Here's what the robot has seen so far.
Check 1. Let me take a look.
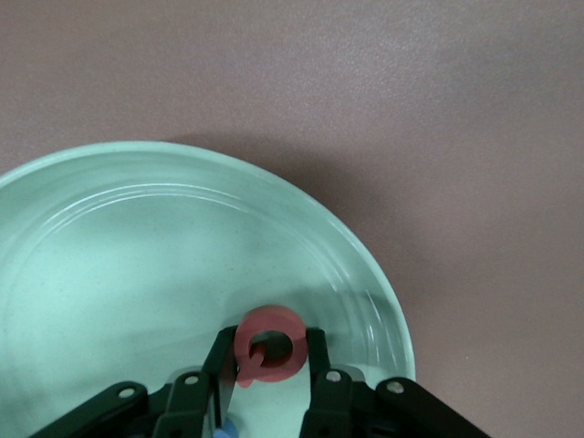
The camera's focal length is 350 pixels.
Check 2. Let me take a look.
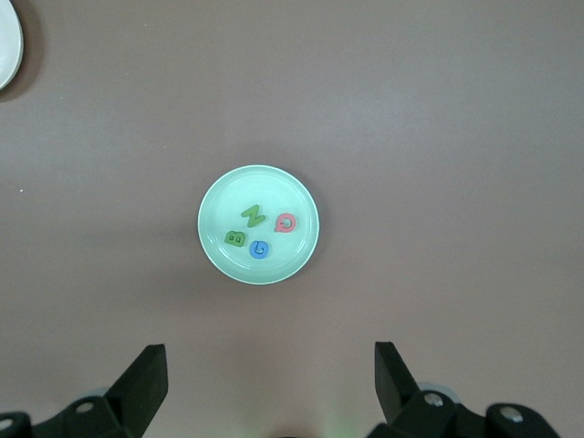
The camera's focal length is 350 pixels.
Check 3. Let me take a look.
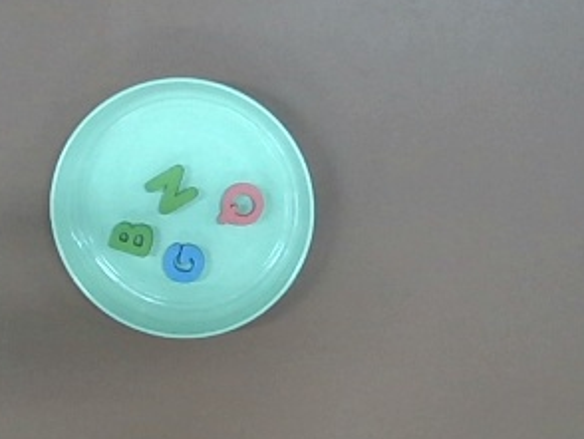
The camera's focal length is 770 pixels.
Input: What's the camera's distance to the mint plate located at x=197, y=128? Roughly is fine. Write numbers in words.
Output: Fifty-eight centimetres.
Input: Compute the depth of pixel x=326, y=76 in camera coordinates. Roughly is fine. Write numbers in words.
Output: Fifty-eight centimetres.
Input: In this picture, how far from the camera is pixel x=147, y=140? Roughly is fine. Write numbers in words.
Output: Fifty-nine centimetres.
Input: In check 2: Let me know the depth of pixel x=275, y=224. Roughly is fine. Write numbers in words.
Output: Sixty centimetres.
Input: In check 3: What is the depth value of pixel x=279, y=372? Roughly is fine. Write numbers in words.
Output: Sixty-two centimetres.
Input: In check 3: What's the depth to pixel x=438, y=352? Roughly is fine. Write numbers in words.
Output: Sixty-two centimetres.
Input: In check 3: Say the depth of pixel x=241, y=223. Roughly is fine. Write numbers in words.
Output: Sixty centimetres.
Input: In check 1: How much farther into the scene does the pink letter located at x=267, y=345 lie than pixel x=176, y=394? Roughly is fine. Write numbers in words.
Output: Five centimetres.
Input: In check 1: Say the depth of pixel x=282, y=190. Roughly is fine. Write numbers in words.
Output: Twelve centimetres.
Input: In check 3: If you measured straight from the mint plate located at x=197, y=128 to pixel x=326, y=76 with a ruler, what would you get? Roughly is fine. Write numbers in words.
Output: Eleven centimetres.
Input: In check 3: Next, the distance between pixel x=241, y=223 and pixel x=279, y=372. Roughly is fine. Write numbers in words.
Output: Thirteen centimetres.
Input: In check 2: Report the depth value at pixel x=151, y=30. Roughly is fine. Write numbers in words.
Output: Fifty-six centimetres.
